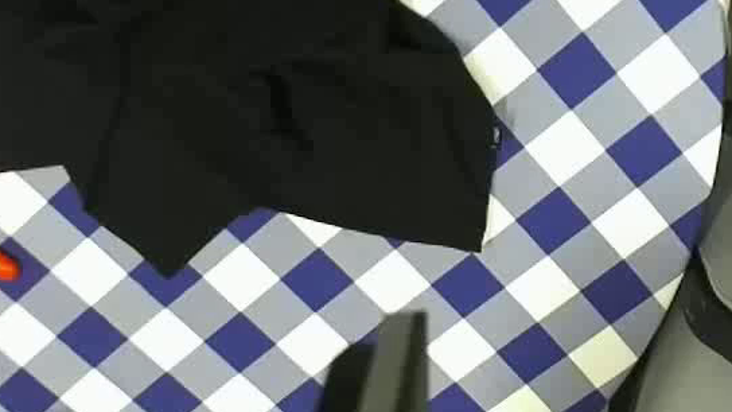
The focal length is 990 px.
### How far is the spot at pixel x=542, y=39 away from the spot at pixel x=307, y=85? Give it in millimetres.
Approx. 170 mm

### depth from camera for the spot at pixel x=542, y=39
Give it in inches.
Approx. 27.4 in

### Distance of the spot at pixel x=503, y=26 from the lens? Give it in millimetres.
Approx. 696 mm

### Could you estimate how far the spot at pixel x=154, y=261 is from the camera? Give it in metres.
Approx. 0.788 m

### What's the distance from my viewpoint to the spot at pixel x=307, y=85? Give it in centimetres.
Approx. 71.3 cm

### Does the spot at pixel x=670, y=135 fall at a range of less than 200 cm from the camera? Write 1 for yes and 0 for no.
1

